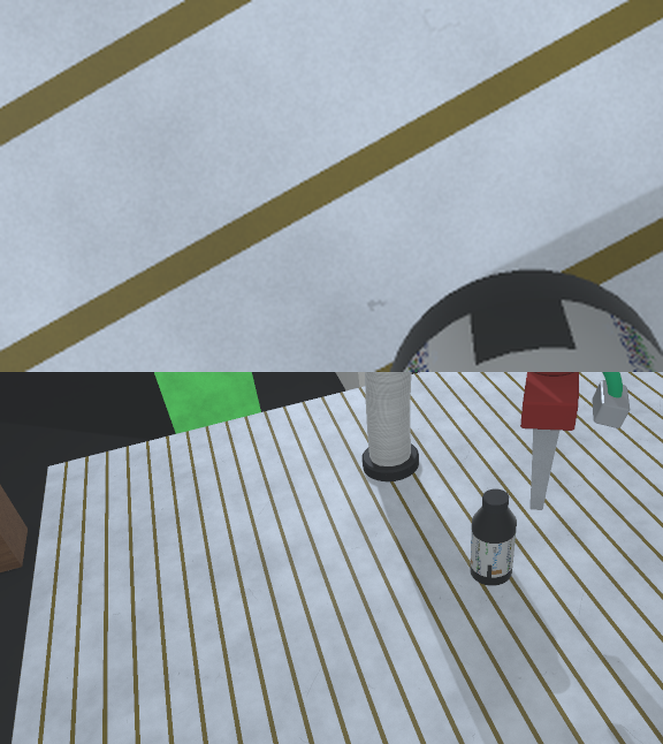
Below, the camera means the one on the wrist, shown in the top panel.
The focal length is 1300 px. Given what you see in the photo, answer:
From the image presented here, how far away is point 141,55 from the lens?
0.23 meters

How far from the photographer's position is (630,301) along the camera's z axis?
0.761 ft

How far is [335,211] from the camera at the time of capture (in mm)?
231

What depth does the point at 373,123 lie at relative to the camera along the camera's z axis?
0.742 feet

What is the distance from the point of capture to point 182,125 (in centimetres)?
22.8

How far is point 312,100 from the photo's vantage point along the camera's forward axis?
22.6 cm

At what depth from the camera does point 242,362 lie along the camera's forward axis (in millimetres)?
239
